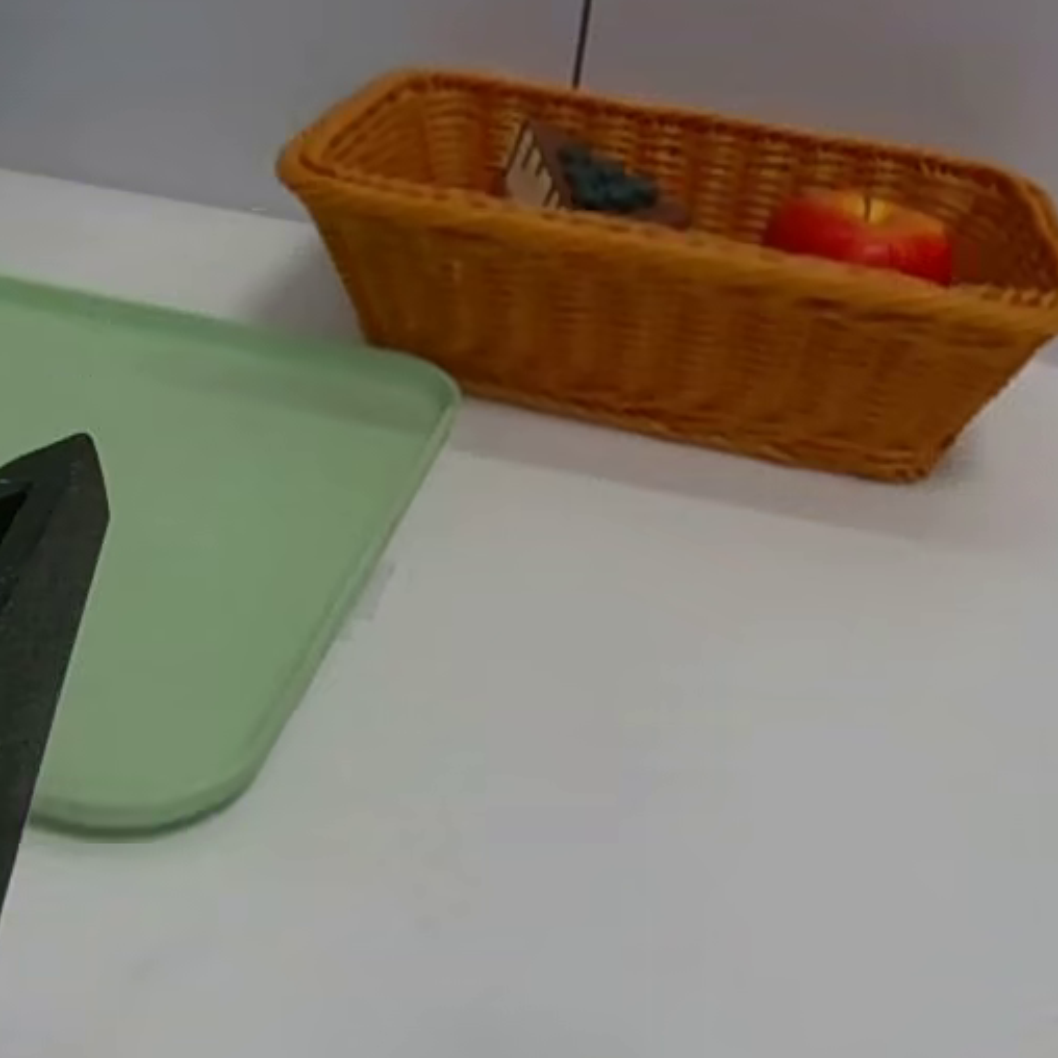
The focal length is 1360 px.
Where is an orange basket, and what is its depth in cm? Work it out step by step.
Position in the image: (694, 319)
Edges: (296, 201), (1049, 344)
Apparent size = sqrt((1049 - 296)^2 + (344 - 201)^2) = 766 px
Physical size: about 26.0 cm
Distance = focal length * physical size / apparent size = 1360 * 26.0 / 766 = 46.2 cm
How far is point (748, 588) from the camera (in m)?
0.440
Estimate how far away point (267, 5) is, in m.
0.638
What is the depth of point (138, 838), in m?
0.308
